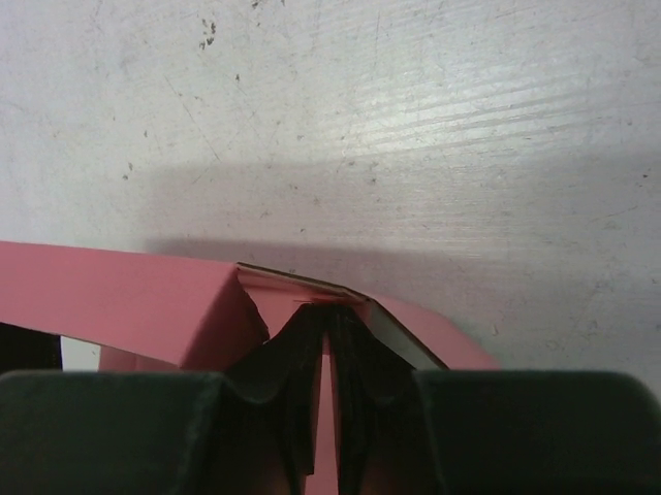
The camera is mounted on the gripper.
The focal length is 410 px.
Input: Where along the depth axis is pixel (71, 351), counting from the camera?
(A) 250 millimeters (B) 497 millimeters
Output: A
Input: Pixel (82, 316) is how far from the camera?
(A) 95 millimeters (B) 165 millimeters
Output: A
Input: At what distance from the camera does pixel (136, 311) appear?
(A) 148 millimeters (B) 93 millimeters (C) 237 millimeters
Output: B
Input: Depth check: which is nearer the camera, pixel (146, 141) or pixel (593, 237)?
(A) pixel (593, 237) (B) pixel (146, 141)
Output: A
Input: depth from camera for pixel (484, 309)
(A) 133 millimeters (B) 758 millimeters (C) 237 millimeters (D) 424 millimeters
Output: A
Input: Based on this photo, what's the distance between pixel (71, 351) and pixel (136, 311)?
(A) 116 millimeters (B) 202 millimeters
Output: B
